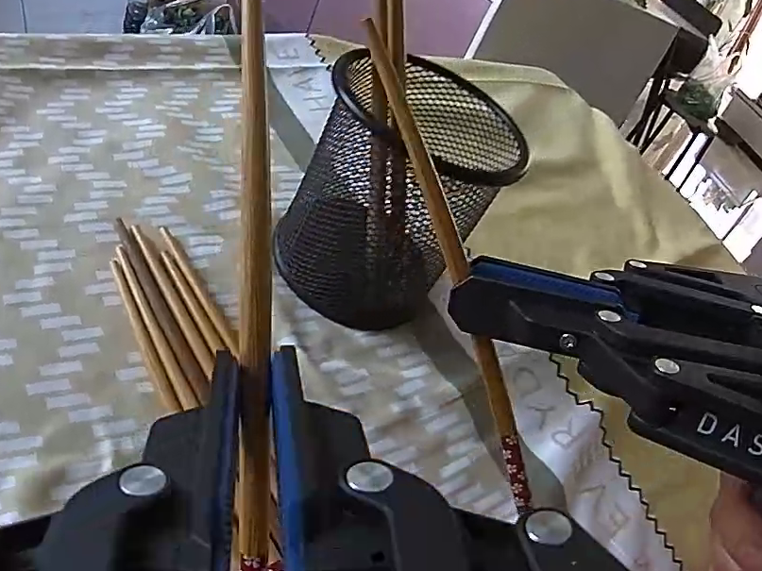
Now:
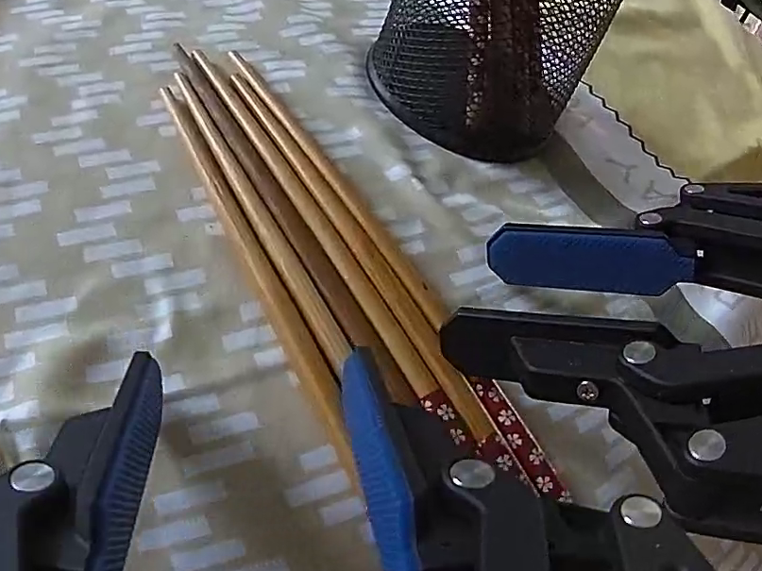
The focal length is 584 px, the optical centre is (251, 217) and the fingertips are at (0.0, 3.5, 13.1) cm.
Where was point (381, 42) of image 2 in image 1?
[287, 219]
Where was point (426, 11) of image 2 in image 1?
[331, 188]
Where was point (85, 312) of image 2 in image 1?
[49, 448]
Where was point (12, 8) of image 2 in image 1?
out of view
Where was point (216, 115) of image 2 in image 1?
[147, 288]
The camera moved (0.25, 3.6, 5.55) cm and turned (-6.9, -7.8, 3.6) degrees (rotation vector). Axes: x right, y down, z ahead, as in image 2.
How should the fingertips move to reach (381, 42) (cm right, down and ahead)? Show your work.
Match in image 1: (287, 219)
Lens distortion: too large to triangulate
Estimated depth ~ 21.1 cm
Right of the camera ~ 5.0 cm
Down from the camera ~ -6.7 cm
Offset = (right, down, depth) - fingertips = (5.0, -6.7, 21.1) - (0.0, 3.5, 13.1) = (5.0, -10.2, 8.0) cm
Between the fingers? no
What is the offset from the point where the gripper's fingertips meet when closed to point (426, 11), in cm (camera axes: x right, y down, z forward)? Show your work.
Match in image 1: (331, 188)
Lens distortion: too large to triangulate
Estimated depth ~ 18.1 cm
Right of the camera ~ 5.9 cm
Down from the camera ~ -6.9 cm
Offset = (right, down, depth) - fingertips = (5.9, -6.9, 18.1) - (0.0, 3.5, 13.1) = (5.9, -10.4, 5.0) cm
Between the fingers? no
